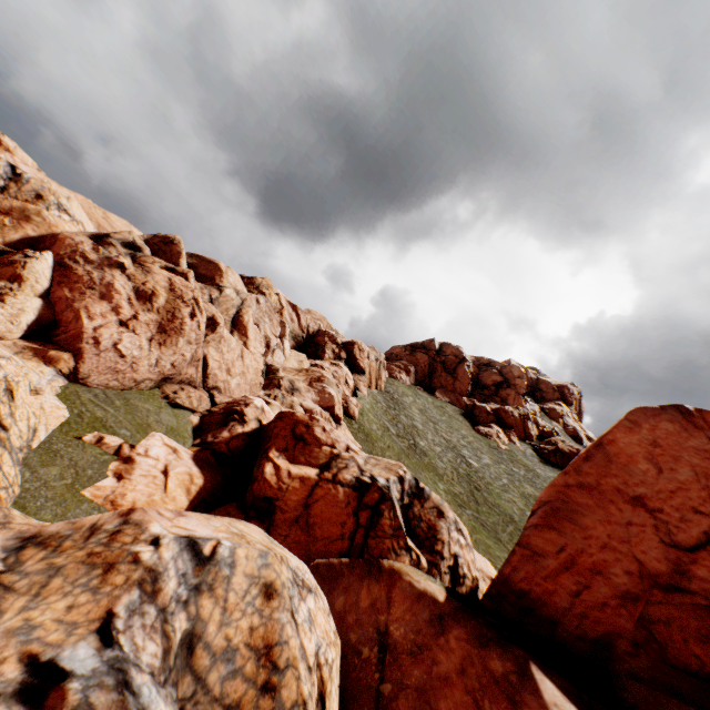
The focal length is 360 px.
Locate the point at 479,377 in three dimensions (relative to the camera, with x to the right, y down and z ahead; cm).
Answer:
(2656, 484, 7556)

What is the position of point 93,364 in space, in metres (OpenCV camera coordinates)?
(-10.31, 0.37, 14.02)

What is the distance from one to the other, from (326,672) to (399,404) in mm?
41867

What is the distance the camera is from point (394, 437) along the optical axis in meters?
38.4

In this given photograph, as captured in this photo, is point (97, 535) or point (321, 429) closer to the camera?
point (97, 535)

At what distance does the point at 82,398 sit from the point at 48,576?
10.0 meters

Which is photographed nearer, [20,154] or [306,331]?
[306,331]

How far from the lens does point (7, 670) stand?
3.99 meters

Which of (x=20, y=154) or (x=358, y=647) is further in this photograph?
(x=20, y=154)

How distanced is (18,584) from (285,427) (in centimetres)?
1150

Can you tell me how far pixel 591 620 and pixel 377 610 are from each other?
27.6 ft

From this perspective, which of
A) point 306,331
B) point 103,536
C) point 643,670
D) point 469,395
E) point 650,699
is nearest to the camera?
point 103,536

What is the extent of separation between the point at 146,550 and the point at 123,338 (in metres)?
11.7

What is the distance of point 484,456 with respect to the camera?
47.3 m

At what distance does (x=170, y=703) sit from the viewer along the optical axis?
15.1 feet

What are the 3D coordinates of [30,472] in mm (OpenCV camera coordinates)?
(-9341, 3369, 10219)

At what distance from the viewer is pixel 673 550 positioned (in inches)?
523

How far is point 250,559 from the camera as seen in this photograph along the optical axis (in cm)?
704

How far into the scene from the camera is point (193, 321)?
17.6 meters

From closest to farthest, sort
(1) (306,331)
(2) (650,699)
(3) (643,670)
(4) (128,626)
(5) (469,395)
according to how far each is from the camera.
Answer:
(4) (128,626) → (2) (650,699) → (3) (643,670) → (1) (306,331) → (5) (469,395)

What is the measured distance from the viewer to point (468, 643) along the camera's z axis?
924cm

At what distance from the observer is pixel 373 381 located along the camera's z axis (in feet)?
159

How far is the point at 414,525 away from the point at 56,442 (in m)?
13.4
